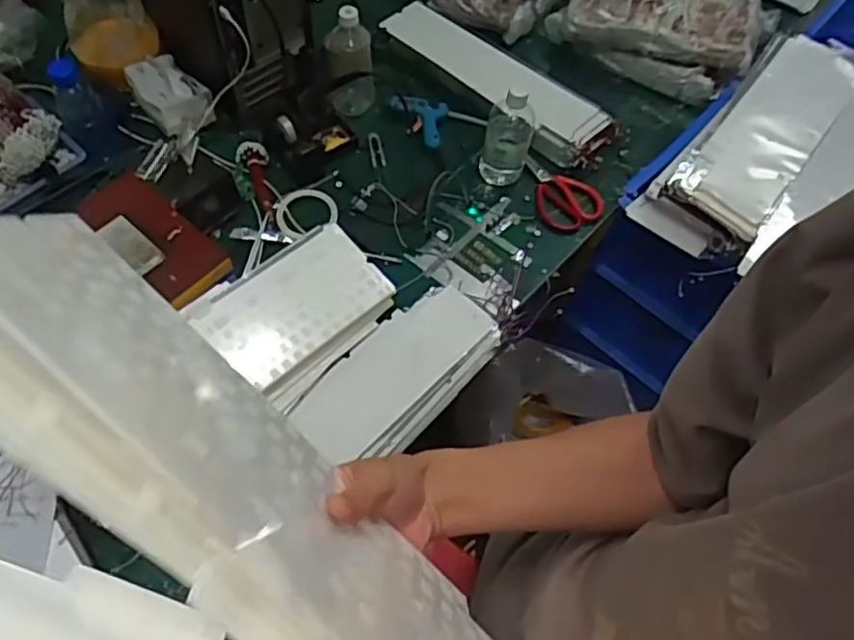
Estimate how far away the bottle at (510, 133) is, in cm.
103.4
